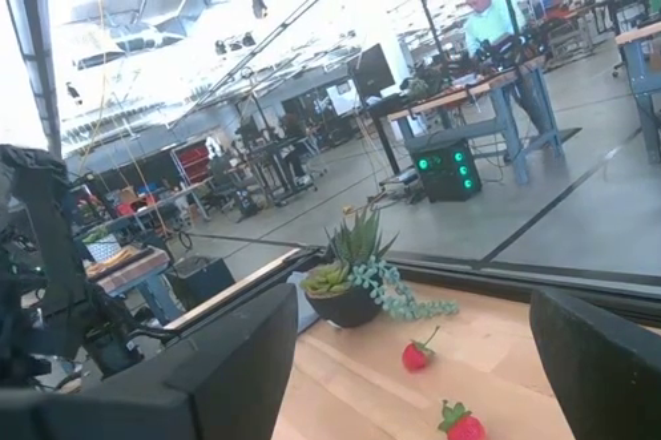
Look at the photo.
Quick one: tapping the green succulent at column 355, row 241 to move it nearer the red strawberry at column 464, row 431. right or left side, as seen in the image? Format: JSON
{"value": "left"}

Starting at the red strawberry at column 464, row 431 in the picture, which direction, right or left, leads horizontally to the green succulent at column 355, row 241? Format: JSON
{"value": "left"}

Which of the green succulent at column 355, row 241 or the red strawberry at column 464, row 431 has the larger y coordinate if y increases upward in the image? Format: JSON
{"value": "the green succulent"}

